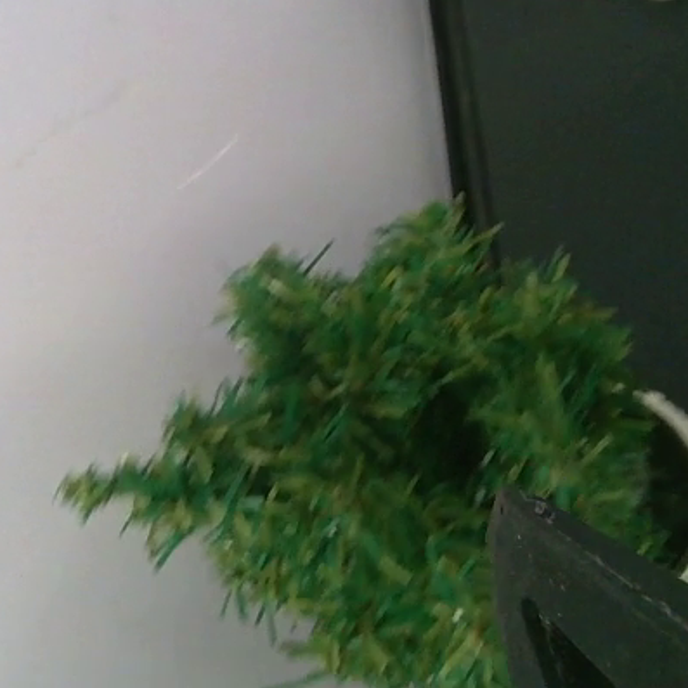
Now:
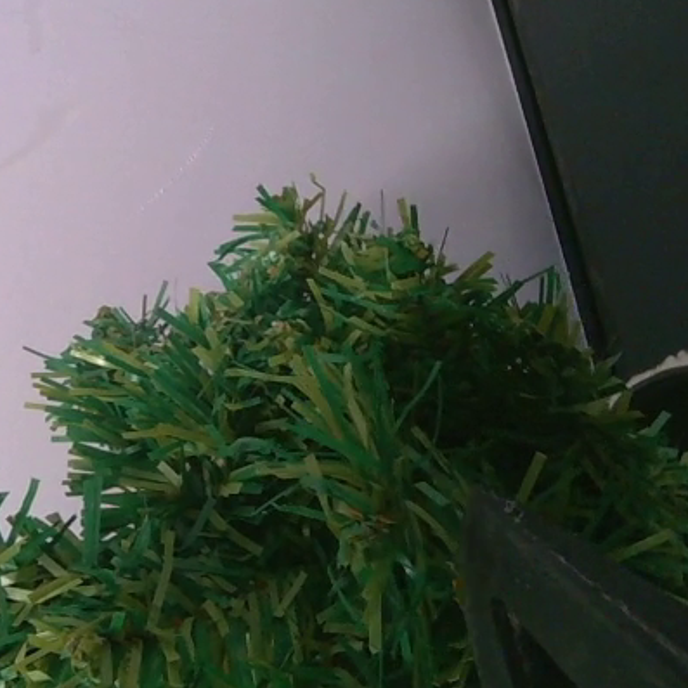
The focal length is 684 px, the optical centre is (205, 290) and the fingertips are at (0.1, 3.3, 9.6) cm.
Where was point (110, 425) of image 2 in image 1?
[281, 343]
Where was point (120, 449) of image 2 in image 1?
[289, 362]
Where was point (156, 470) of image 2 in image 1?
[309, 384]
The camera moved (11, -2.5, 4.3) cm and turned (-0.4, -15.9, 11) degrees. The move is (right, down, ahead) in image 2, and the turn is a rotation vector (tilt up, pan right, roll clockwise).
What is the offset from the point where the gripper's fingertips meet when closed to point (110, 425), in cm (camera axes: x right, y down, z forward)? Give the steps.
In image 1: (281, 343)
Lens distortion: small
With the camera's turn undone = (281, 343) rotated by (0.4, 15.9, -11) degrees = (493, 306)
Disparity in x = 493 − 110 = 383 px
Pixels from centre = 493 − 205 = 288 px
Depth = (focal length × move right − pixels from centre × move ahead) ÷ disparity = (684 × 11 − 288 × 4.3) ÷ 383 = (7524 − 1238.4) ÷ 383 = 6285.6 ÷ 383 = 16.4 cm
Right of the camera = (x − centre x) × depth ÷ focal length = (110 − 205) × 16.4 ÷ 684 = -2.3 cm
Down from the camera = (y − centre y) × depth ÷ focal length = (425 − 290) × 16.4 ÷ 684 = 3.2 cm
From the fingertips = (right, down, depth) − fingertips = (-2.3, 3.2, 16.4) − (0.1, 3.3, 9.6) = (-2.4, -0.1, 6.8) cm
Between the fingers? no
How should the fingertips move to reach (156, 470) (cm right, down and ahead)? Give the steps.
In image 1: (309, 384)
Lens distortion: small
With the camera's turn undone = (309, 384) rotated by (0.4, 15.9, -11) degrees = (534, 345)
Disparity in x = 534 − 156 = 378 px
Pixels from centre = 534 − 205 = 329 px
Depth = (focal length × move right − pixels from centre × move ahead) ÷ disparity = (684 × 11 − 329 × 4.3) ÷ 378 = (7524 − 1414.7) ÷ 378 = 6109.3 ÷ 378 = 16.2 cm
Right of the camera = (x − centre x) × depth ÷ focal length = (156 − 205) × 16.2 ÷ 684 = -1.2 cm
Down from the camera = (y − centre y) × depth ÷ focal length = (470 − 290) × 16.2 ÷ 684 = 4.3 cm
From the fingertips = (right, down, depth) − fingertips = (-1.2, 4.3, 16.2) − (0.1, 3.3, 9.6) = (-1.3, 1.0, 6.6) cm
Between the fingers? no
